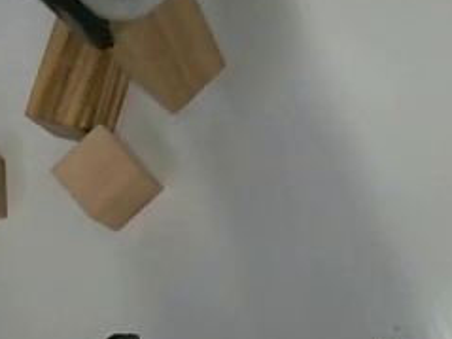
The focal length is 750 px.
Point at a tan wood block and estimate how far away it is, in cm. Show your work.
Position in the image: (104, 178)
Edges: (73, 147), (137, 212)
Size in the image = √((137 - 73)² + (212 - 147)²) = 91 px
True size ≈ 3.9 cm
Depth = focal length · true size / size in the image = 750 · 3.9 / 91 = 32.1 cm
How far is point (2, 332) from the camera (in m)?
0.337
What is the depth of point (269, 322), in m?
0.316
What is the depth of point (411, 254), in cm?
31.0
